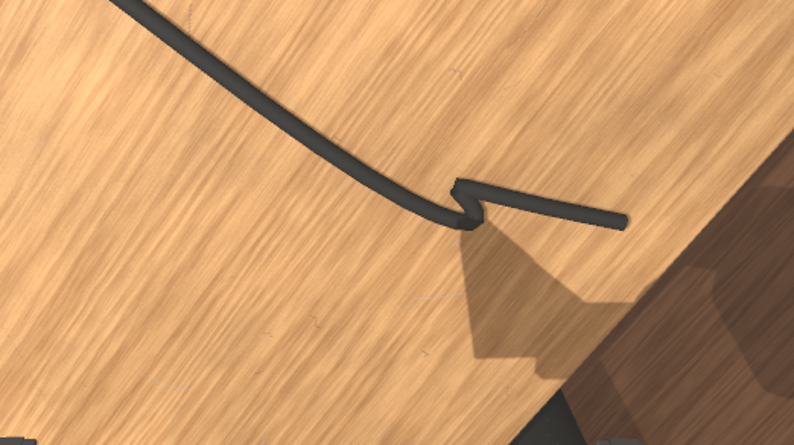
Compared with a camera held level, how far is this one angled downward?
Roughly 60 degrees.

